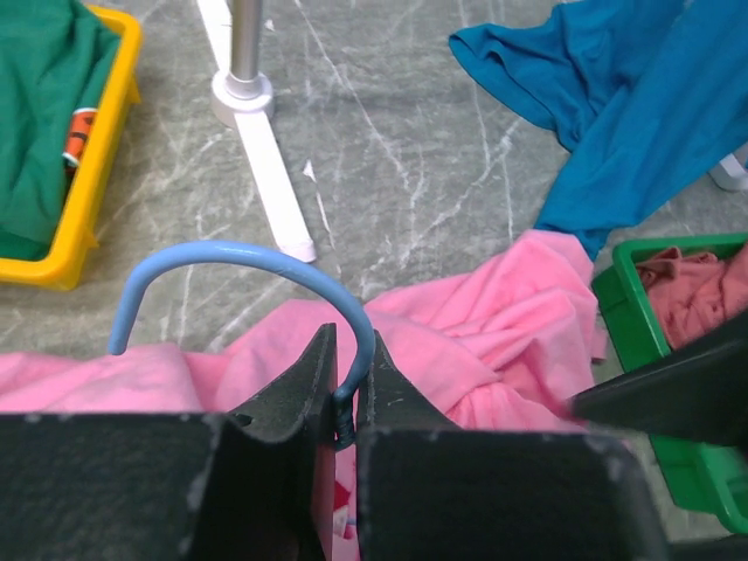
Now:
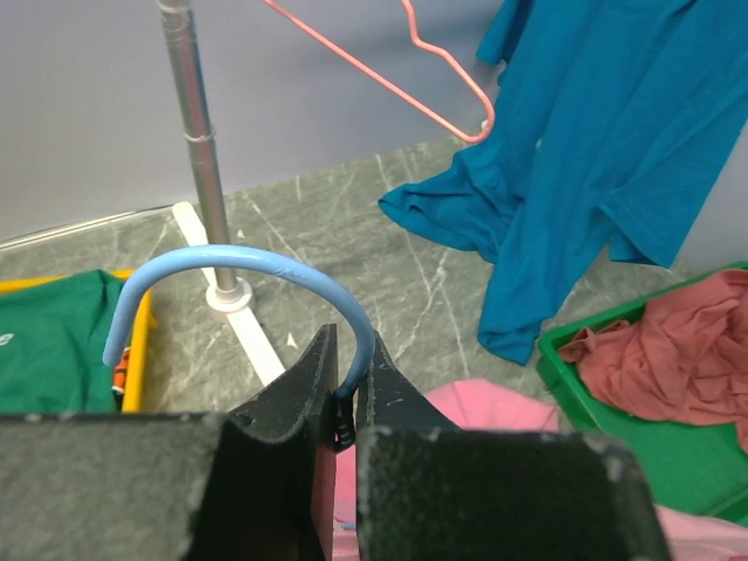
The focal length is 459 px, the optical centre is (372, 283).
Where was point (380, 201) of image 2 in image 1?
[452, 37]
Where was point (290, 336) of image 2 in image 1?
[309, 164]
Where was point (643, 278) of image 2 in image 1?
[731, 218]
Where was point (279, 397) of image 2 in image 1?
on the gripper
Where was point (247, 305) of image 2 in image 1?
[262, 109]
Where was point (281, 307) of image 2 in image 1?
[304, 128]
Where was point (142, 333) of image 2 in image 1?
[117, 97]
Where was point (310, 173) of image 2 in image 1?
out of view
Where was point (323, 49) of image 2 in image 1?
out of view
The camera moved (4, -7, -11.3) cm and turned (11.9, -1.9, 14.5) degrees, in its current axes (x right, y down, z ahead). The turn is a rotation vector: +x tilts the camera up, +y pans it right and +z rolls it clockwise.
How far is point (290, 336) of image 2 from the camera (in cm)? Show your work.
Same point in image 1: (309, 164)
Lens distortion: small
Corrected for the turn = (309, 164) rotated by (-11.9, 1.9, -14.5) degrees = (311, 278)
Parallax in y = 278 − 336 = -58 px
Pixels from centre = 278 − 283 = -5 px
Depth = (focal length × move down − pixels from centre × move ahead) ÷ parallax = (459 × (-7) − (-5) × (-11.3)) ÷ (-58) = (-3213 − 56.5) ÷ (-58) = -3269.5 ÷ (-58) = 56.4 cm
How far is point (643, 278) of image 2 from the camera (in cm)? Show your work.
Same point in image 1: (731, 218)
Lens distortion: small
Corrected for the turn = (731, 218) rotated by (-11.9, 1.9, -14.5) degrees = (730, 223)
Parallax in x = 730 − 643 = 87 px
Pixels from centre = 730 − 372 = 358 px
Depth = (focal length × move right − pixels from centre × move ahead) ÷ parallax = (459 × 4 − 358 × (-11.3)) ÷ 87 = (1836 − (-4045.4)) ÷ 87 = 5881.4 ÷ 87 = 67.6 cm
